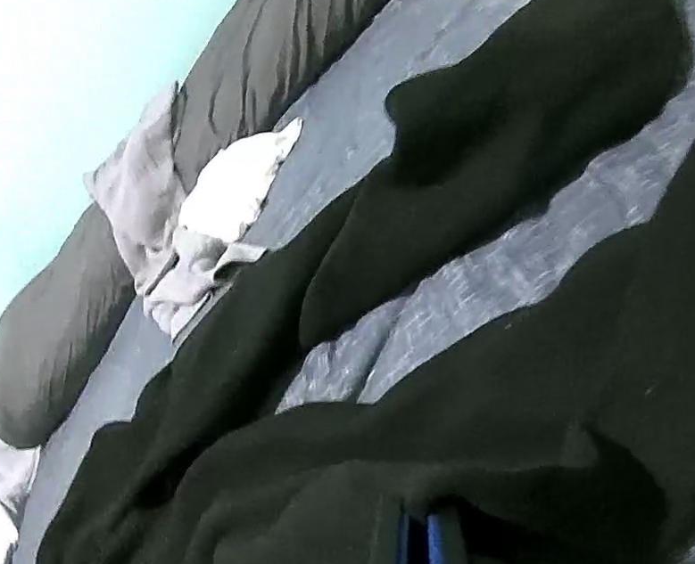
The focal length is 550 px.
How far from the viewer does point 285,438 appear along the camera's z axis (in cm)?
28.2

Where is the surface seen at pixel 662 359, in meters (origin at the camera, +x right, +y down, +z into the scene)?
(0.097, 0.022, 0.149)

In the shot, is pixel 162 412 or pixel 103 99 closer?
pixel 162 412

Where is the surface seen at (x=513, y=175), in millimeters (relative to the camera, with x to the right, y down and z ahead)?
(84, -57, 271)

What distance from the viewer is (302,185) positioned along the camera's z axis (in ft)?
2.06

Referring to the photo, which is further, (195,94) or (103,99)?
(103,99)

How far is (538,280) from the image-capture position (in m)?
0.25

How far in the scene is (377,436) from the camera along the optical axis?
233mm

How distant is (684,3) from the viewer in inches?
10.52

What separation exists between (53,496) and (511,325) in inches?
39.85

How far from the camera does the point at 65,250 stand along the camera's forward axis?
3.730 ft

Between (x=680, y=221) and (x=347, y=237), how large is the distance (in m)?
0.20

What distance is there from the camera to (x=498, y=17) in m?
0.47

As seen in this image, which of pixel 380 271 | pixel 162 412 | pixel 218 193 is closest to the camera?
pixel 380 271

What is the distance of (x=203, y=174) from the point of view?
844 mm

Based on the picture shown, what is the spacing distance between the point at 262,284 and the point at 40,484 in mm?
1046

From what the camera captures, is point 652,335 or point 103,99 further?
point 103,99

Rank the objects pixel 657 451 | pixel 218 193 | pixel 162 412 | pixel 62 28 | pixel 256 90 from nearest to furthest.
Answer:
pixel 657 451 < pixel 162 412 < pixel 218 193 < pixel 256 90 < pixel 62 28

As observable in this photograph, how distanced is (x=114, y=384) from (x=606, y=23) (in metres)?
0.88

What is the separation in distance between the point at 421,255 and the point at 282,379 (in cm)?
13.4

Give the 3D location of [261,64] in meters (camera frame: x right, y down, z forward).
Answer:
(-0.153, -0.376, 0.885)

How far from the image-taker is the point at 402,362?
291mm

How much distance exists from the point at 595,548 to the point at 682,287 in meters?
0.09
